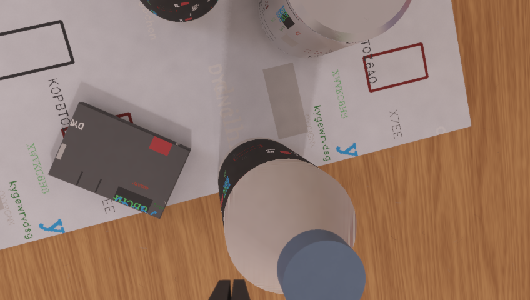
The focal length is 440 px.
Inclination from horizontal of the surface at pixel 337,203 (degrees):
63
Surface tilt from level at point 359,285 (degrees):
0
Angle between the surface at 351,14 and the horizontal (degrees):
0
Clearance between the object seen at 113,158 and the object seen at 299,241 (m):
0.025
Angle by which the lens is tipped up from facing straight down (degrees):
11
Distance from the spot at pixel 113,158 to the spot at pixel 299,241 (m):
0.201
